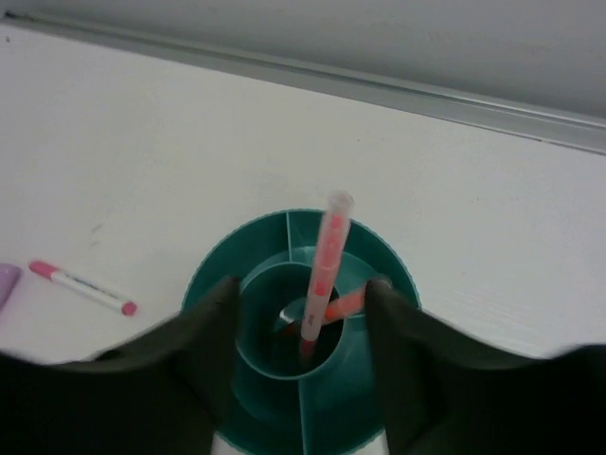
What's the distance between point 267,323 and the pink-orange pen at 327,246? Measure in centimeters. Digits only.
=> 8.7
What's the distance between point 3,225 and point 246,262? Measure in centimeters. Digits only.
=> 30.6
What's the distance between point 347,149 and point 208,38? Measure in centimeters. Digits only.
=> 26.7
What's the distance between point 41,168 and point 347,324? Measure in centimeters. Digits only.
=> 40.1
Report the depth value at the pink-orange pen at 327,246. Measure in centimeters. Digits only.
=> 16.6
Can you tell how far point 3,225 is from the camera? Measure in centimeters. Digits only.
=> 38.9
